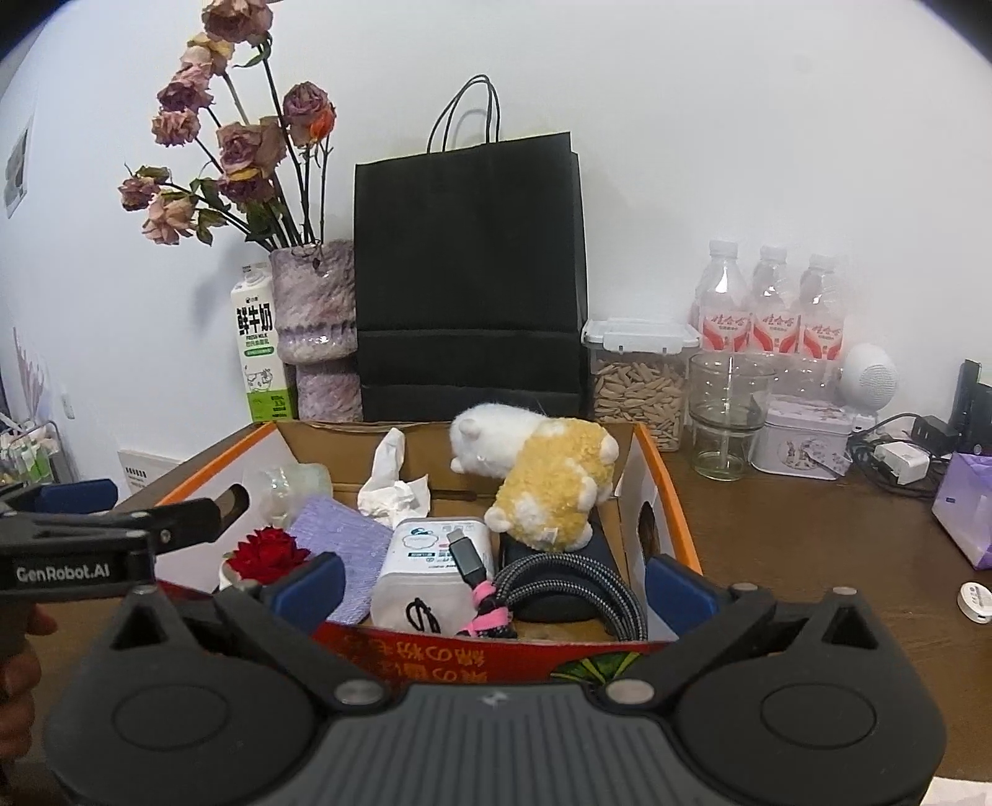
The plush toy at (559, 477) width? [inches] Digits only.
2.2
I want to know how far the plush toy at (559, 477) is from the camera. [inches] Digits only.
10.1
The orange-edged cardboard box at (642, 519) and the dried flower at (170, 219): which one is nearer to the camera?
orange-edged cardboard box
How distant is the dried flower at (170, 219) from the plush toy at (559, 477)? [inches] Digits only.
21.3
